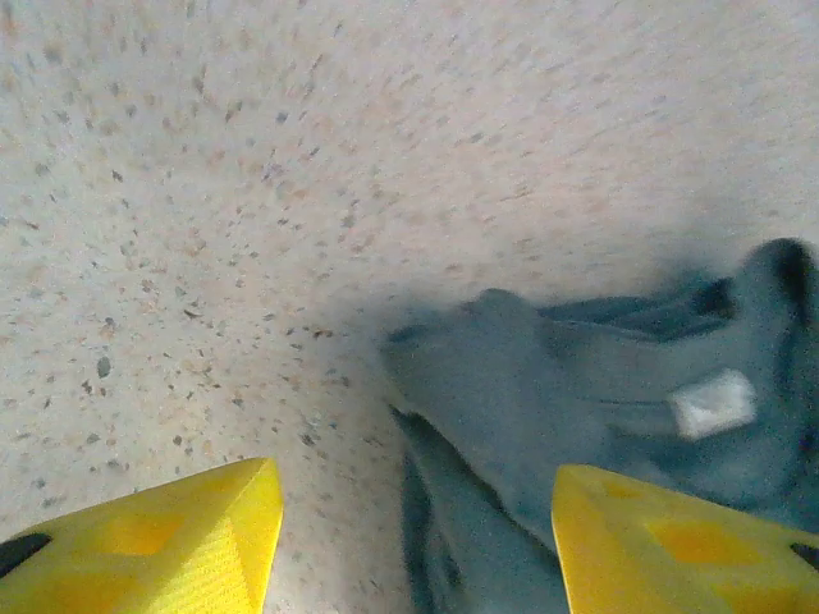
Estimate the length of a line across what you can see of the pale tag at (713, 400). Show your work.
Actual size ≈ 1.7 cm
Edges: (707, 380), (722, 430)
Size in the image = sqrt((722 - 707)^2 + (430 - 380)^2) = 52 px
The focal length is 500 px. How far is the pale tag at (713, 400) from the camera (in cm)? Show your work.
Distance from the camera = focal length * actual size / size in the image = 500 * 1.7 / 52 = 16.3 cm
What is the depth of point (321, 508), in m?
0.165
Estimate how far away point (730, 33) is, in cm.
26.2
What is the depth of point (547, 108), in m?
0.207
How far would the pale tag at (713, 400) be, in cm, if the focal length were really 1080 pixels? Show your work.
Distance from the camera = focal length * actual size / size in the image = 1080 * 1.7 / 52 = 35.3 cm
